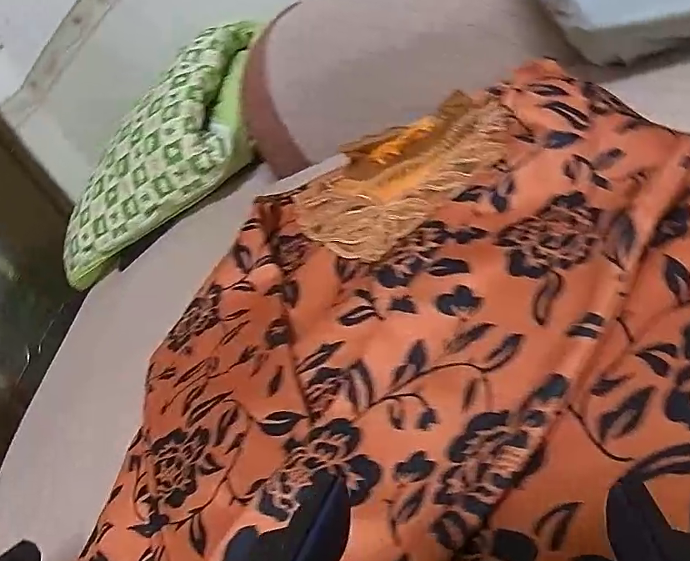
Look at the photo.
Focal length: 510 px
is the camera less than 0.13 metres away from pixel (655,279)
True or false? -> False.
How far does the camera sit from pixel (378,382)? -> 0.283 metres.
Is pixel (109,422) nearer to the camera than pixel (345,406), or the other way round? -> Pixel (345,406).
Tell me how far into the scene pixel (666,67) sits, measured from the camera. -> 0.389 metres.
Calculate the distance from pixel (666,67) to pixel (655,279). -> 0.302 metres.
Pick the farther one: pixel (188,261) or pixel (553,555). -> Pixel (188,261).
